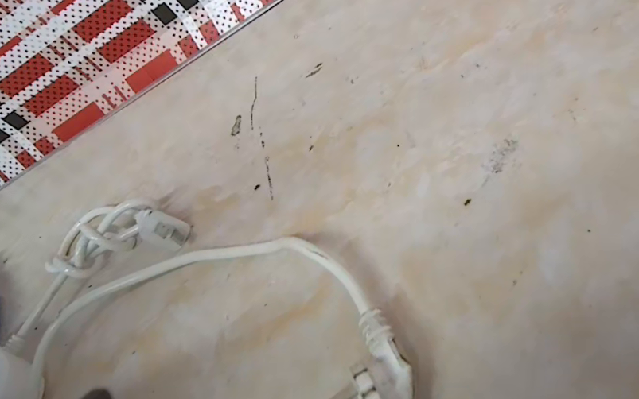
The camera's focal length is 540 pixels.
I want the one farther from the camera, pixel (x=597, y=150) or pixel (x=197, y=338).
Pixel (x=197, y=338)
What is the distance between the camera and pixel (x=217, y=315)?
32.7 centimetres
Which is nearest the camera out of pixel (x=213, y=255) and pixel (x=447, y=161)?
Pixel (x=447, y=161)
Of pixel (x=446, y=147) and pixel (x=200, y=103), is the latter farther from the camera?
Yes
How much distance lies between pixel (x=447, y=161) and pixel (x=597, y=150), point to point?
7.6 centimetres
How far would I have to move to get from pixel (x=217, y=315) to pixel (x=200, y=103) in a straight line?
22.4 centimetres
